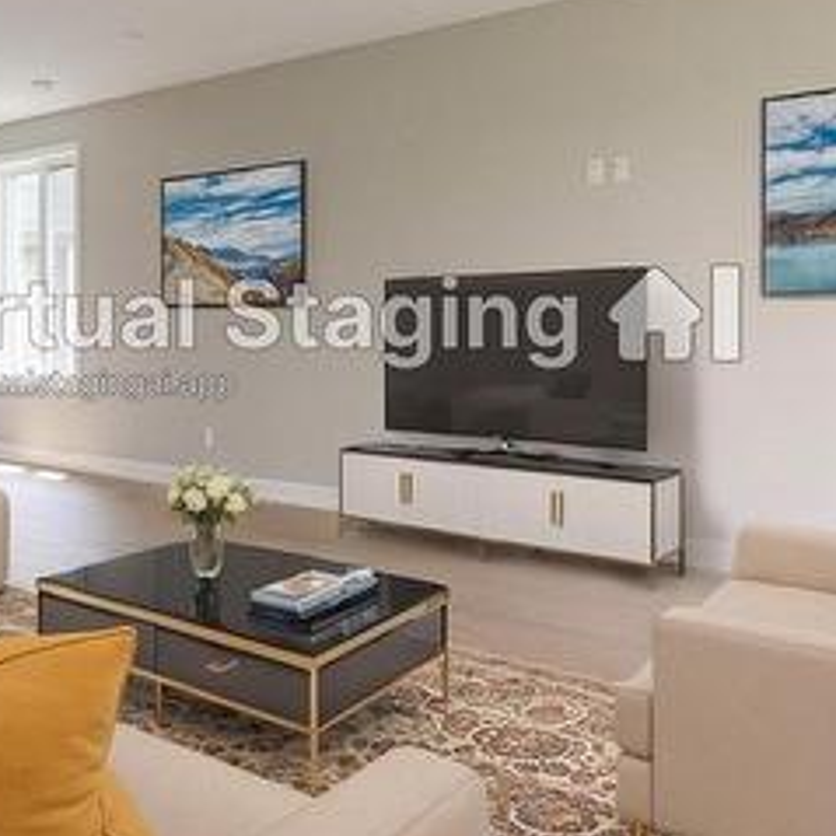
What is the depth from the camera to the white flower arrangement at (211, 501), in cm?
277.0
